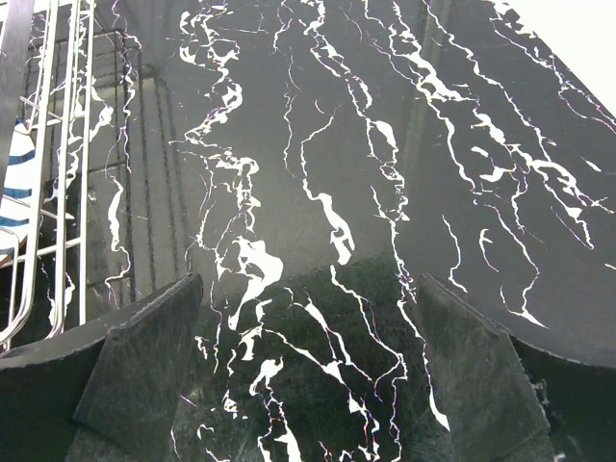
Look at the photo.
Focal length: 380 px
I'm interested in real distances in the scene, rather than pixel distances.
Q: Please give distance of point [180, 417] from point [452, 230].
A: 18.5 centimetres
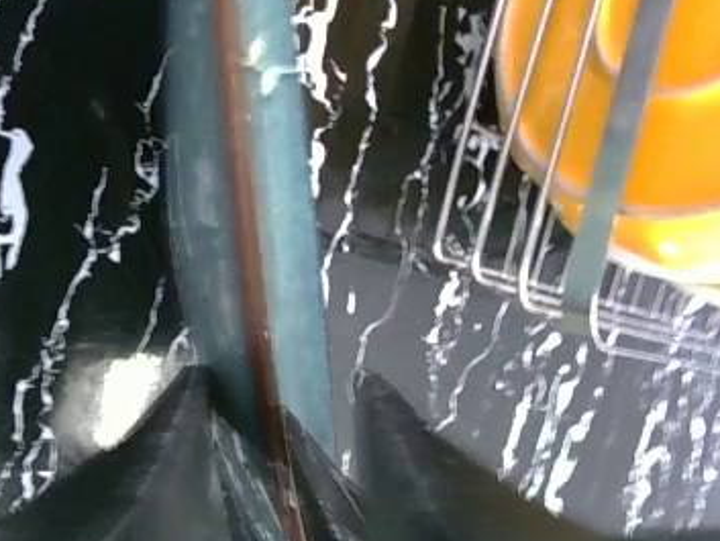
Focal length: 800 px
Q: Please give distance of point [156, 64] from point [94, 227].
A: 6.2 centimetres
